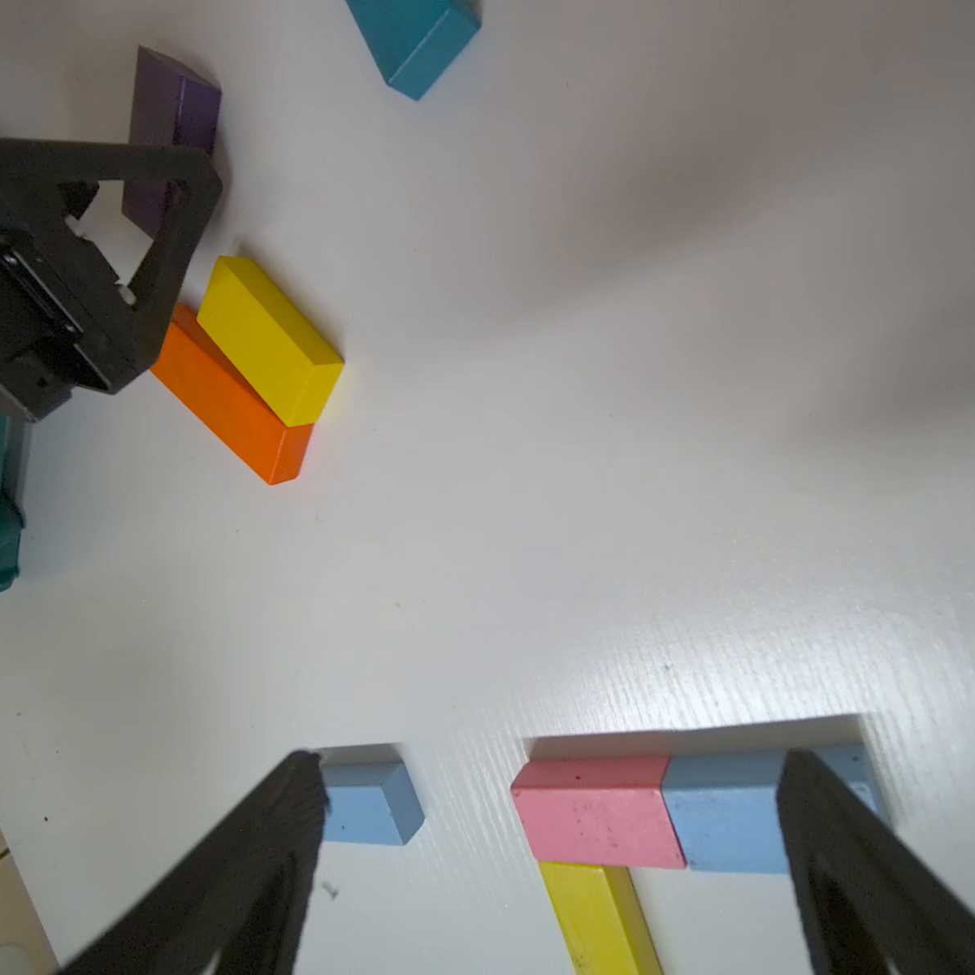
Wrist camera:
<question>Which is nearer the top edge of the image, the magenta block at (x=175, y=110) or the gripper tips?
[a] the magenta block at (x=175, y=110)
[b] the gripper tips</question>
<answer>a</answer>
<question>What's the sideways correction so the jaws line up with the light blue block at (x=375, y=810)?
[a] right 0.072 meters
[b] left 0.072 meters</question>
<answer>b</answer>
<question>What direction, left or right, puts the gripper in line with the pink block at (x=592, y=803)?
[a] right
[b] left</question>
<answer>a</answer>
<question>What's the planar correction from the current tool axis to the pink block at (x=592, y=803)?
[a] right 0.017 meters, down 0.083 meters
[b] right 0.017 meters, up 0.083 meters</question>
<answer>a</answer>
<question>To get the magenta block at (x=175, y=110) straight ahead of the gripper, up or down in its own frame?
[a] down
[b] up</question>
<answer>b</answer>
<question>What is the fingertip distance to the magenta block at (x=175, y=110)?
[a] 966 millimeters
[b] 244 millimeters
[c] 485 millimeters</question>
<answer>b</answer>
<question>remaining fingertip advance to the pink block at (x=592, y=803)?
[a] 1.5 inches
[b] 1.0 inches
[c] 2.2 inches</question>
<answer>c</answer>
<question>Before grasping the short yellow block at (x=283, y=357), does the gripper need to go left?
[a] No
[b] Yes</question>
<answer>b</answer>
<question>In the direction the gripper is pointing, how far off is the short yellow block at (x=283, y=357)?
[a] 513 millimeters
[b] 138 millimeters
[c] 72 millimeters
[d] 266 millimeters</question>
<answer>b</answer>
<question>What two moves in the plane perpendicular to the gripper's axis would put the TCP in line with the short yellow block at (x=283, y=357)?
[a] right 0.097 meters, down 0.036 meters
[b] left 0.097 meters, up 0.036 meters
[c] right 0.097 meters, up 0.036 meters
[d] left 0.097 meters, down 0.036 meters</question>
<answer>b</answer>
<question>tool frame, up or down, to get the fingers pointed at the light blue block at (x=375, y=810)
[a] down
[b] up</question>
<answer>a</answer>
